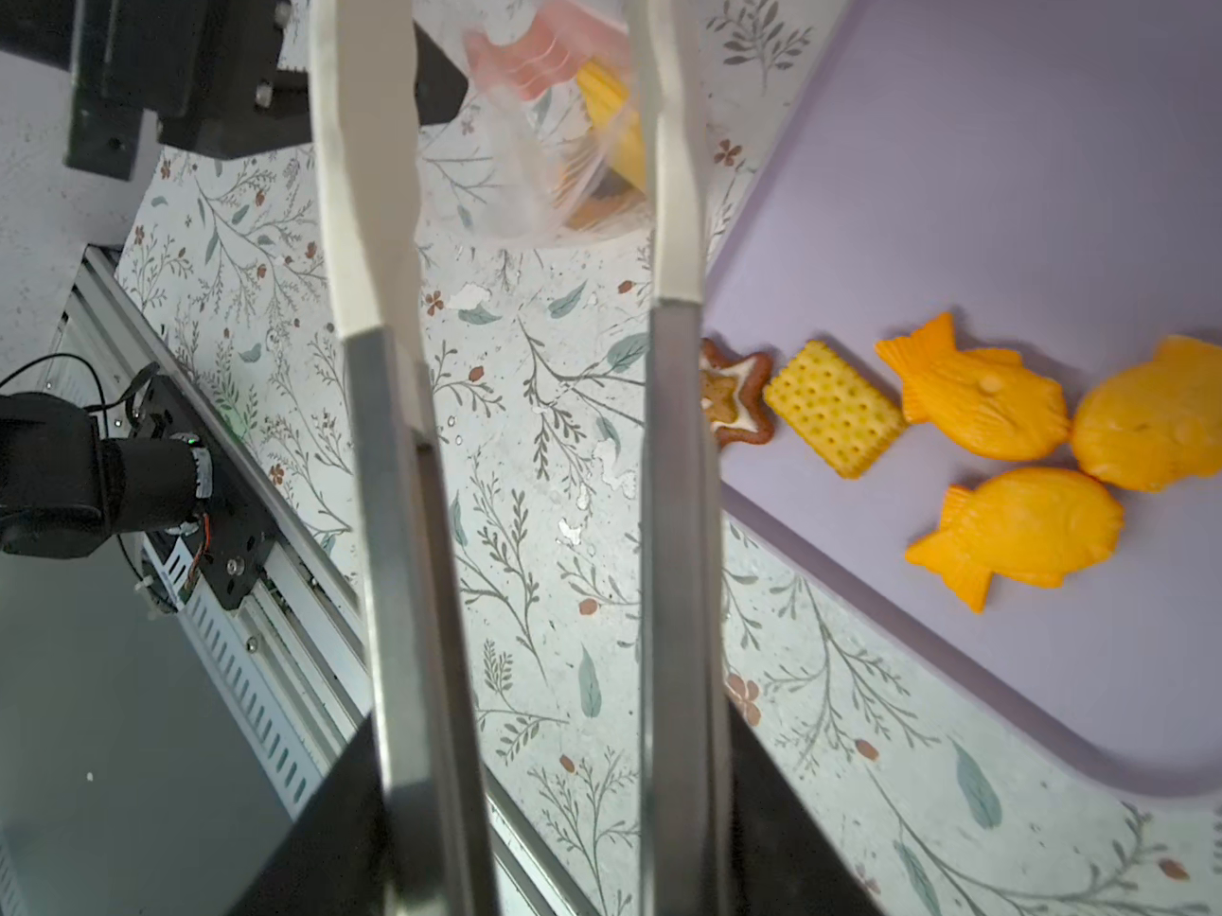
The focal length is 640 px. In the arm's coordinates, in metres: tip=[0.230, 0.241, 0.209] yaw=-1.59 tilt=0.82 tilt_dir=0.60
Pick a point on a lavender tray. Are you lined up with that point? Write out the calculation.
Lavender tray: at (1126, 130)
Where the gripper would land if lowered vertically: (807, 583)
Gap right in the picture ≈ 0.114 m
Gap up in the picture ≈ 0.152 m
Picture right, in the arm's axes = (cos(yaw), sin(yaw)) = (cos(-1.59), sin(-1.59)) = (-0.019, -1.000)
Picture up, in the arm's axes = (-sin(yaw), cos(yaw)) = (1.000, -0.019)
Move = gap right × picture right + gap up × picture up = 0.114 × (-0.019, -1.000) + 0.152 × (1.000, -0.019) = (0.150, -0.117) m
New position = tip + move = (0.230, 0.241) + (0.150, -0.117) = (0.380, 0.124) m
Distance to move = √(0.150² + (-0.117)²) = 0.190 m
Lined up (within 0.02 m)? 0.190 ≥ 0.02, so no
